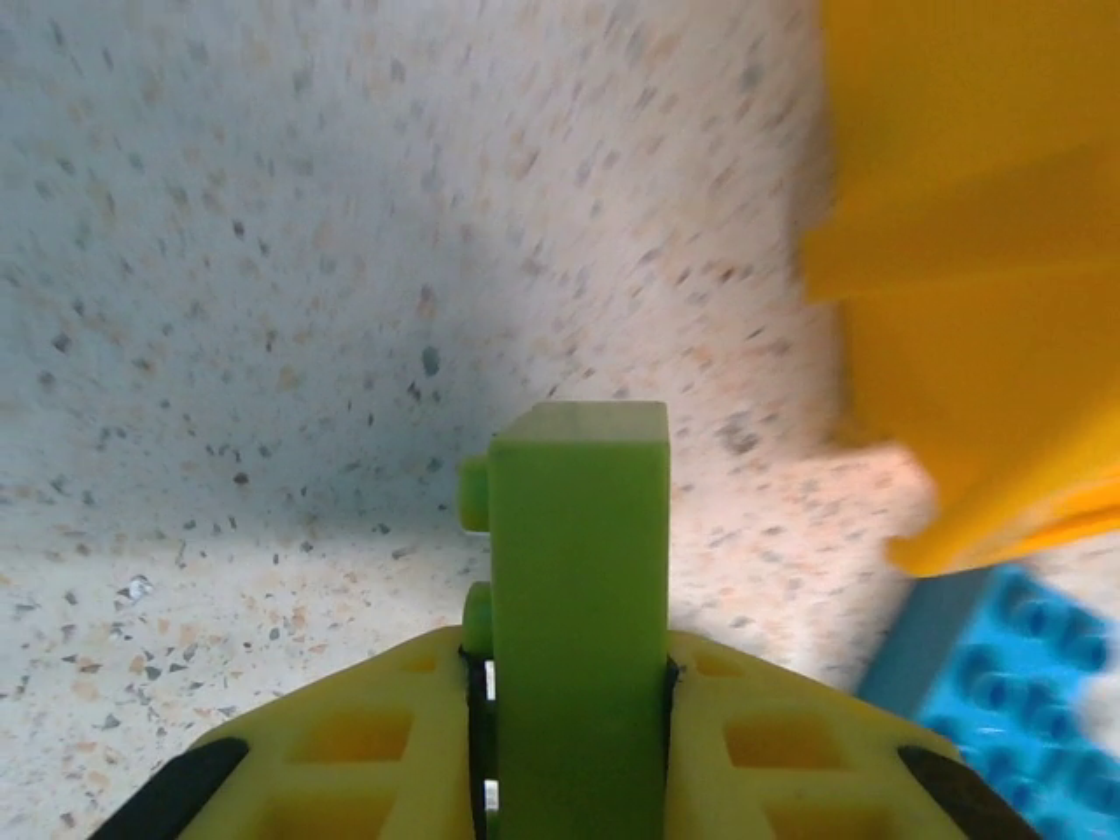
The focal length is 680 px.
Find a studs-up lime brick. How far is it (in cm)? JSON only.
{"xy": [569, 490], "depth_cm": 7.4}
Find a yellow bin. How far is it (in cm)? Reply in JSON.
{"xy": [966, 254], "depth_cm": 9.2}
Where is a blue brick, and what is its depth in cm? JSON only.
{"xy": [989, 655], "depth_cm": 13.3}
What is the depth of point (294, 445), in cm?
12.7
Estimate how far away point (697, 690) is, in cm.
7.2
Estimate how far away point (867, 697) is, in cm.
14.7
